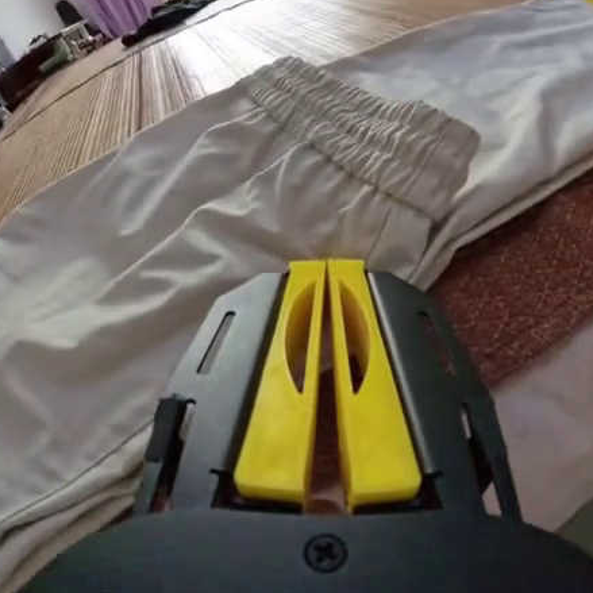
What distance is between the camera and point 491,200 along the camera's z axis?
248mm

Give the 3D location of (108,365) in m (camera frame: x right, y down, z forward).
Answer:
(-0.140, 0.052, 0.265)

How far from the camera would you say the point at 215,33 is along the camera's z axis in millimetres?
973

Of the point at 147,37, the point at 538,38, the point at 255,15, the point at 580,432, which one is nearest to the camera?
the point at 580,432

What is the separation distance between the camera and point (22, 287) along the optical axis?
1.241ft

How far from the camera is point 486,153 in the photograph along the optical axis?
0.278 meters

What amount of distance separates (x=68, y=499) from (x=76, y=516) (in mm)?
14

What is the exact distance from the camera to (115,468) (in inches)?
8.54

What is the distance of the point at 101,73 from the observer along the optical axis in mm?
1206

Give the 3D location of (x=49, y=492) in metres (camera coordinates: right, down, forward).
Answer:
(-0.175, 0.140, 0.220)

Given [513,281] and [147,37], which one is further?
[147,37]

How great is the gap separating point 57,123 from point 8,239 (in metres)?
0.776

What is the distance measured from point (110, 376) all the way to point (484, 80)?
0.484 m

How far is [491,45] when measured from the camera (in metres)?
0.418

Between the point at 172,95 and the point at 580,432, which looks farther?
the point at 172,95

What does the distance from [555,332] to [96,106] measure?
3.773ft

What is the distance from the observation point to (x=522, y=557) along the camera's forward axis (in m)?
0.045

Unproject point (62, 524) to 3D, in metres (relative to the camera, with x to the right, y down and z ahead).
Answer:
(-0.164, 0.161, 0.213)

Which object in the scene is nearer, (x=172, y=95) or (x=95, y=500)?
(x=95, y=500)

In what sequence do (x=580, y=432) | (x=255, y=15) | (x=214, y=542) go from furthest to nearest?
(x=255, y=15) → (x=580, y=432) → (x=214, y=542)

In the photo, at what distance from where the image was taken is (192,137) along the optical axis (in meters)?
0.438

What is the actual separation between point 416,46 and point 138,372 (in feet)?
1.778

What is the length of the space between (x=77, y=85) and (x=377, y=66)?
139.3cm
